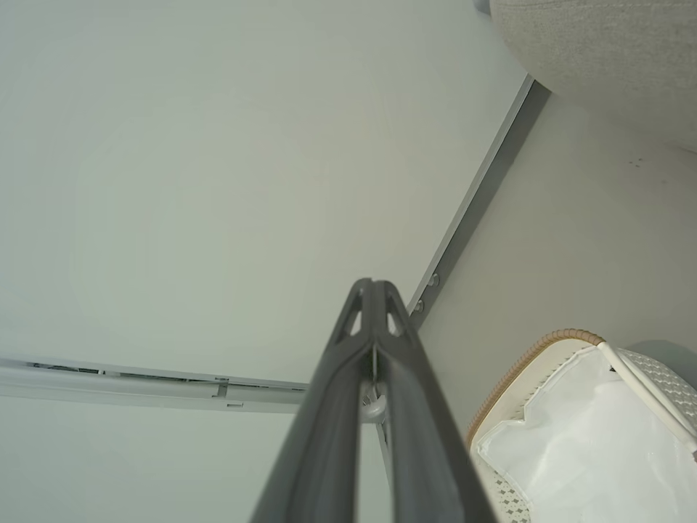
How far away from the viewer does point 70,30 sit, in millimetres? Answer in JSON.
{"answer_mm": 512}
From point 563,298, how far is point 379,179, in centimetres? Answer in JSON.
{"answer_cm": 38.9}
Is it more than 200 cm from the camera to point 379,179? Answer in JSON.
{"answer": false}
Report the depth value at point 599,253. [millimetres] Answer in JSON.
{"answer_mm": 513}
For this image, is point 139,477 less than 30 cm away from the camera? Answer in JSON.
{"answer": false}
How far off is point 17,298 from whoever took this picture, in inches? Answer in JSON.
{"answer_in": 29.2}
